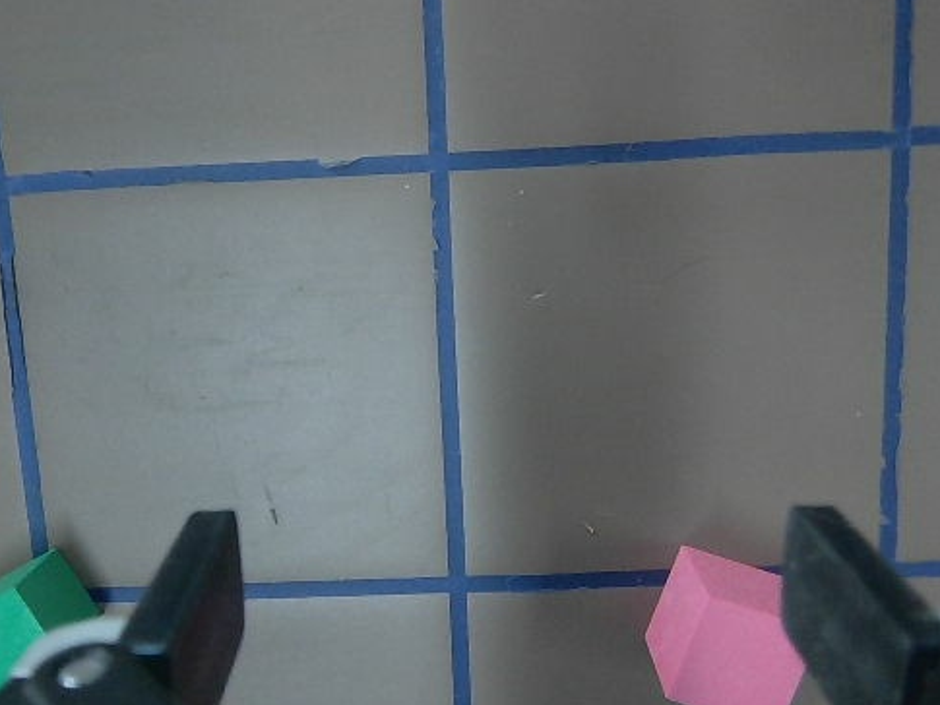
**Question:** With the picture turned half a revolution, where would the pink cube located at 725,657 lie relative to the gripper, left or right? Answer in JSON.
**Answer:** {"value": "left"}

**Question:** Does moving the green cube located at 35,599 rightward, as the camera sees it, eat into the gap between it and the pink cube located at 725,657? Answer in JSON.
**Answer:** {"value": "yes"}

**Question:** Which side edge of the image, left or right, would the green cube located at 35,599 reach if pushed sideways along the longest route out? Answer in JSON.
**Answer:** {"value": "right"}

